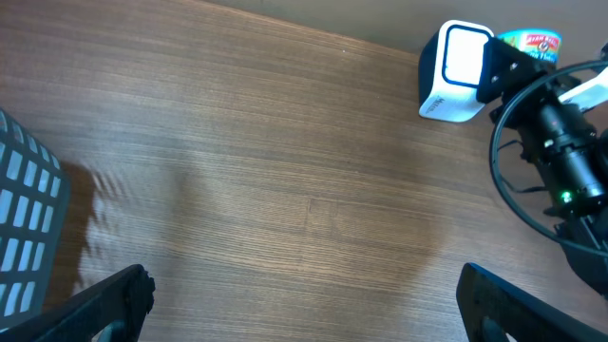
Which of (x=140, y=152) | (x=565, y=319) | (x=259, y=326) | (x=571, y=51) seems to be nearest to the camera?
(x=565, y=319)

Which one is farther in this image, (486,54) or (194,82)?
(194,82)

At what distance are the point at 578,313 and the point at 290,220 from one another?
0.421 m

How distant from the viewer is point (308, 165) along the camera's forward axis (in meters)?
0.426

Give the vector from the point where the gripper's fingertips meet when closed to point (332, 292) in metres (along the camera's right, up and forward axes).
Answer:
(0.034, -0.115, 0.285)

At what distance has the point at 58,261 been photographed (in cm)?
34.1

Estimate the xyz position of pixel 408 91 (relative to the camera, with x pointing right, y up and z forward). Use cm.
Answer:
(16.5, 12.8, 49.2)

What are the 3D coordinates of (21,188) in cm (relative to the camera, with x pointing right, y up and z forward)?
(-24.5, -1.5, 26.4)

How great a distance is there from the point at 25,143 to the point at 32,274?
0.403 feet

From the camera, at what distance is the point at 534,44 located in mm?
341

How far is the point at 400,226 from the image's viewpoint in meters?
0.420

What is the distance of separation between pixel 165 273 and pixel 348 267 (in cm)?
22.0

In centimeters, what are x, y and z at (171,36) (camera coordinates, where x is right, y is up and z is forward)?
(-19.8, 20.0, 45.3)

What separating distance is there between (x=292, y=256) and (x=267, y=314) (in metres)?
0.072

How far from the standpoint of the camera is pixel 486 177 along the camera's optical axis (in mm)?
467

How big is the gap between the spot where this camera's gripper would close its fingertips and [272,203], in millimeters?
309

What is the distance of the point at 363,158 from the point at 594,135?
24.7 centimetres

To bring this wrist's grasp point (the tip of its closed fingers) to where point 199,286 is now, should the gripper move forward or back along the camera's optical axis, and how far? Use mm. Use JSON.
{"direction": "forward", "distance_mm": 263}

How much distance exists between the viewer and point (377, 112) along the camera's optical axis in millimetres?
470

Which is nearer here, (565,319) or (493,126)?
(565,319)

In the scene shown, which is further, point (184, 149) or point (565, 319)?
point (184, 149)

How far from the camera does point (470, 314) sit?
8.7 centimetres

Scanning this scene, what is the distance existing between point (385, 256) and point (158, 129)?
0.344m

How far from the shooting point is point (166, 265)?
1.177 ft

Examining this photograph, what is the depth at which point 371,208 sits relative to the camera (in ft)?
1.383

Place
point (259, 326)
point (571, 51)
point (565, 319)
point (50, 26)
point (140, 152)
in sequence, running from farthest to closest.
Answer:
1. point (571, 51)
2. point (50, 26)
3. point (140, 152)
4. point (259, 326)
5. point (565, 319)

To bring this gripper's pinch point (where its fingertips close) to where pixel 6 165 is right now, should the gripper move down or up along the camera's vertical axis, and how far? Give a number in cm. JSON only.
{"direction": "up", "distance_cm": 3.8}
